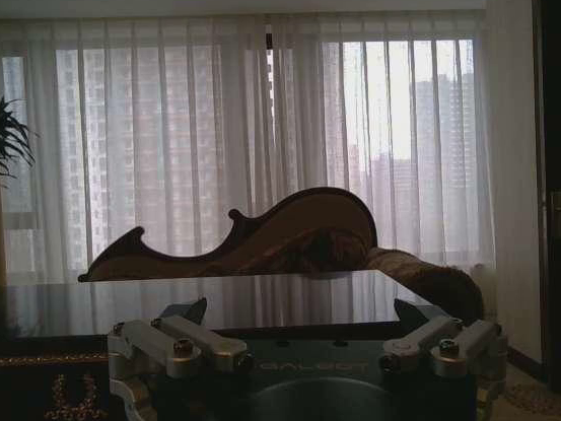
What's the range from the camera to the point at (11, 153) in feet?
8 feet

Tell me how far it is between the point at (151, 74) and the point at (408, 46). Measure in feet.
6 feet

Given the point at (151, 74) and the point at (126, 243), return the one farther from the camera.
The point at (151, 74)

